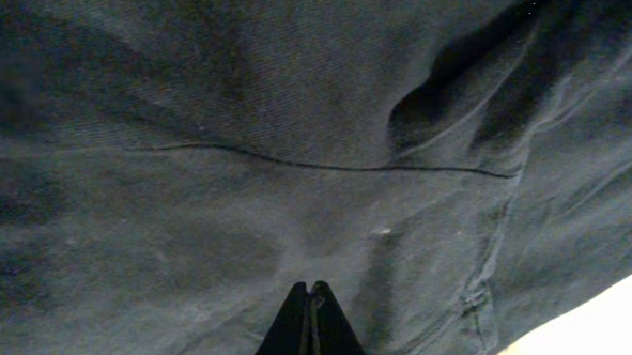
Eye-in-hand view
depth from camera for the dark fabric at x=291, y=144
[cm] Leave out the unit.
Answer:
9.3
Along the viewing direction, how far away is pixel x=4, y=181 in cm? Leave out the unit.
Answer:
7.8
Estimate depth: pixel x=80, y=282. [cm] Leave out the unit.
Answer:
9.2
From this vantage point, how far off is pixel x=12, y=64 in cm? Leave out the unit.
Answer:
6.8
please estimate depth for pixel x=164, y=2
[cm] Leave out the unit.
Answer:
7.1
how about pixel x=337, y=199, is it farther than 20 cm from the camera
Yes or no?
Answer:
no
